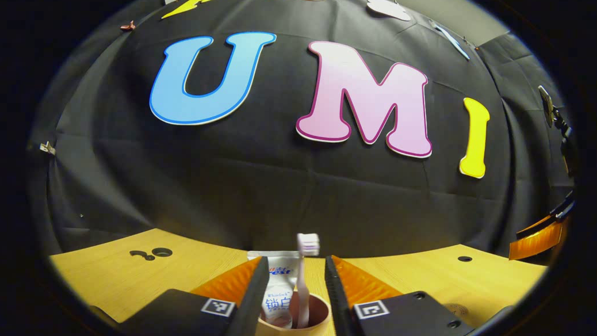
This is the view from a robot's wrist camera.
In this picture, how far from the camera is the surface at (252, 122)? Answer: 14.4 inches.
The surface at (385, 187) is how far from the surface at (252, 122)? Answer: 13.4 inches.
Is the surface at (159, 90) farther from the camera than the surface at (232, 298), or is it the other way around? Answer: The surface at (159, 90).
Give me the depth of the surface at (409, 140). Answer: 15.0 inches.
Along the viewing direction, how far away is the surface at (298, 158)? Answer: 15.1 inches.
Estimate the distance from the camera to the surface at (385, 187). Answer: 15.4 inches.
Depth reading at the surface at (314, 95)? Answer: 14.4 inches.
